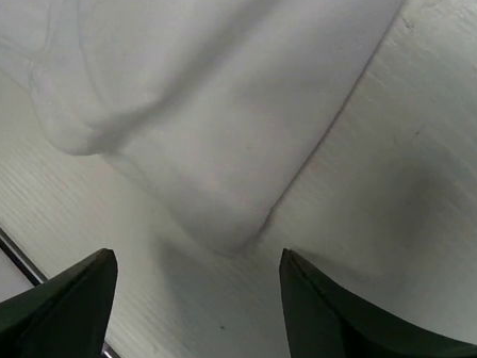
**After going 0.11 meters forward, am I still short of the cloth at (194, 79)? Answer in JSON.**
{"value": false}

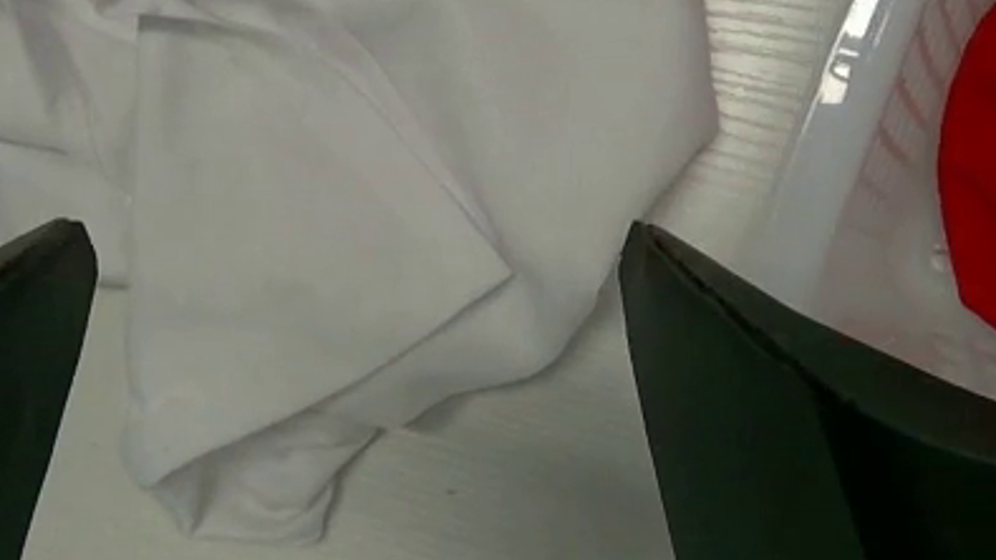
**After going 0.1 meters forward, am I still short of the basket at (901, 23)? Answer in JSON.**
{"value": false}

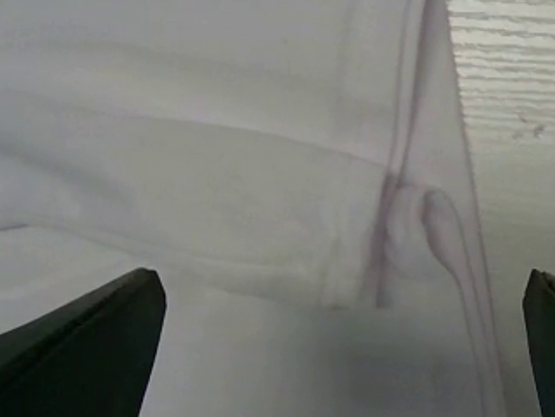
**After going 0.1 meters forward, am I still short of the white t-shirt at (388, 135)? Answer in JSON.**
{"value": false}

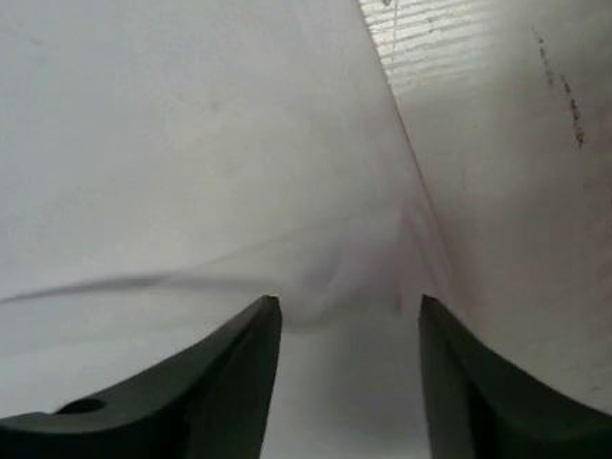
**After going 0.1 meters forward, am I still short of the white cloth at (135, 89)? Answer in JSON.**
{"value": false}

